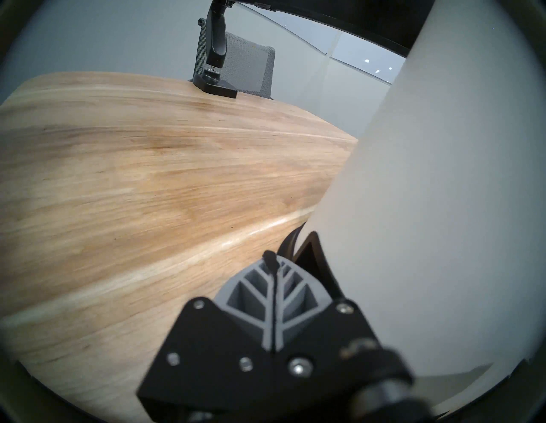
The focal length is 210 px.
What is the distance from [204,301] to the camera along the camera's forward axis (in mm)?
76

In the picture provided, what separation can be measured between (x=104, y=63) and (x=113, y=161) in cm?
160.5

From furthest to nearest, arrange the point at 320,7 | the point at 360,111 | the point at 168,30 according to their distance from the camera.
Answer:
the point at 360,111
the point at 168,30
the point at 320,7

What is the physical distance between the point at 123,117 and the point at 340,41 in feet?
10.060

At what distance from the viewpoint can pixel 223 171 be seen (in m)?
0.220

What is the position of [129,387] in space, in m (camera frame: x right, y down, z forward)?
(-0.058, 0.072, 0.065)

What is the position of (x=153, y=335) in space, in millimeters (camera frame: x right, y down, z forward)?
(-55, 57, 86)

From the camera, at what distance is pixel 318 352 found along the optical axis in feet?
0.177

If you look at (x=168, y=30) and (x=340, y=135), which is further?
(x=168, y=30)

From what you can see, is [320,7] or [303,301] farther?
[320,7]

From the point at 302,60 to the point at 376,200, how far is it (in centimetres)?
275.6

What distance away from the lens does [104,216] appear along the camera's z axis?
0.398 ft

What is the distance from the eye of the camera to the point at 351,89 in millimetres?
2358

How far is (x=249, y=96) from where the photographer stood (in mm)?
621

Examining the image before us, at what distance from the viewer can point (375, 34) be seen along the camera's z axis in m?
0.308

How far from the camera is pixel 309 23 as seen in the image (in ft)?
6.432

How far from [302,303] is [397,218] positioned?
5.2 centimetres

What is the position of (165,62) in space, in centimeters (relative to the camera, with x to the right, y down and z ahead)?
(-77.8, -108.0, 131.3)

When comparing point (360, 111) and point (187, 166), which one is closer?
point (187, 166)

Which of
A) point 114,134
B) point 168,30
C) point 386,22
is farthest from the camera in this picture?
point 168,30

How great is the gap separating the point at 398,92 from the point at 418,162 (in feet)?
0.131

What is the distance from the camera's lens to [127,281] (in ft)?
0.325

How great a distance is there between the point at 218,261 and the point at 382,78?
284.7cm
